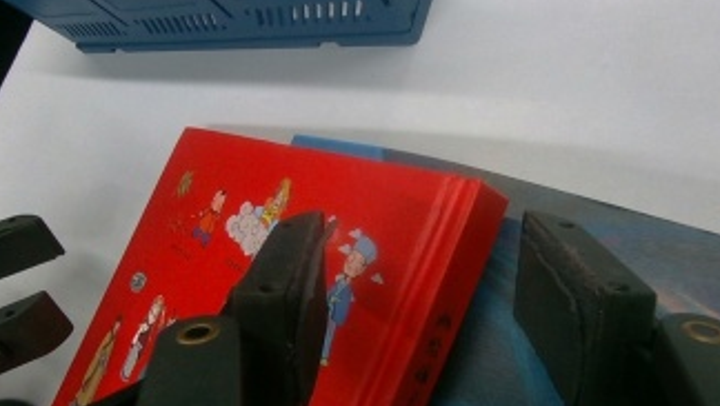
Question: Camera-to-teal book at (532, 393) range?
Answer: 4 inches.

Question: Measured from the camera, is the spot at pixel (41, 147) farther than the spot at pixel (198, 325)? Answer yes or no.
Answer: Yes.

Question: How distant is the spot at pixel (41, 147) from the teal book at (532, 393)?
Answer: 13 inches.

